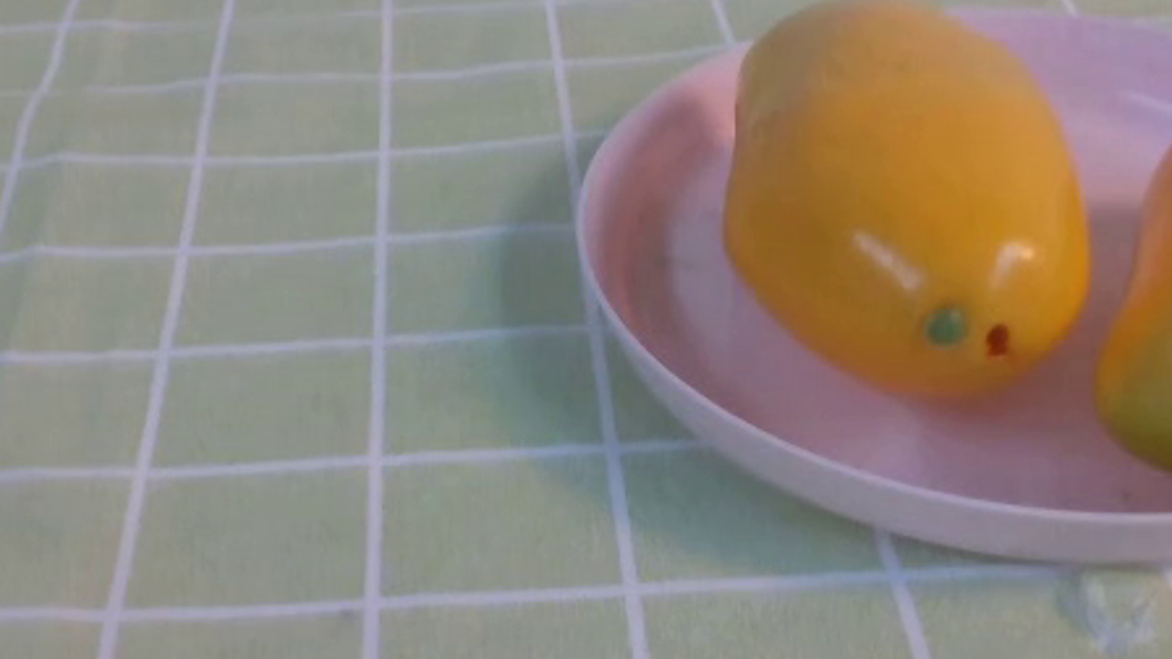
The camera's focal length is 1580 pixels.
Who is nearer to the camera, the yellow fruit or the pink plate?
yellow fruit
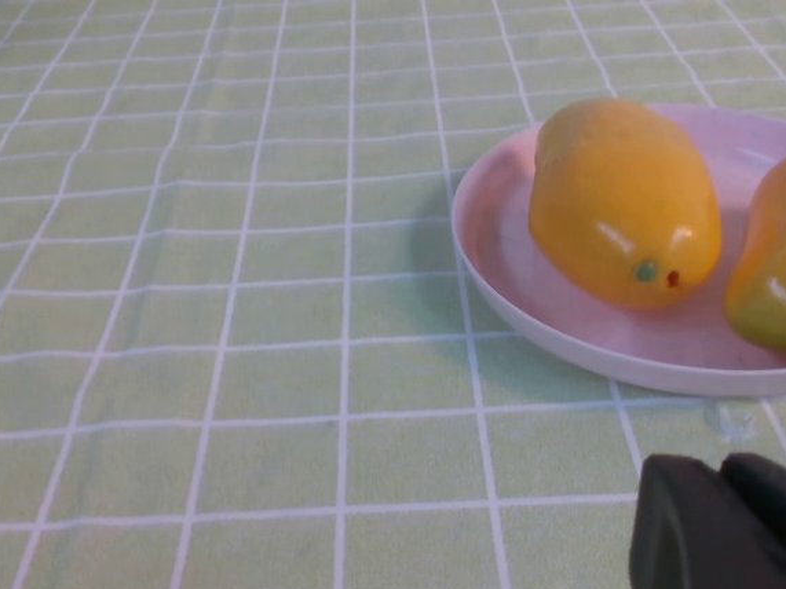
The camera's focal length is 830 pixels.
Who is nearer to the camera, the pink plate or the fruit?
fruit
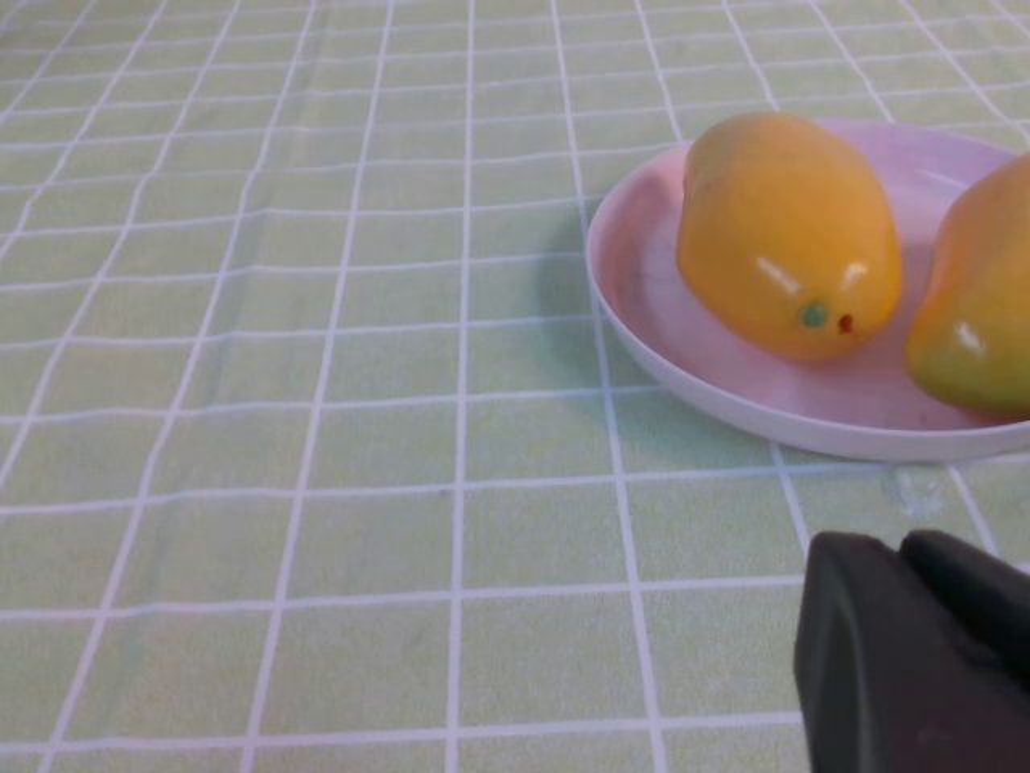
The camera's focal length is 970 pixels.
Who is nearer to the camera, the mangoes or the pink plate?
mangoes
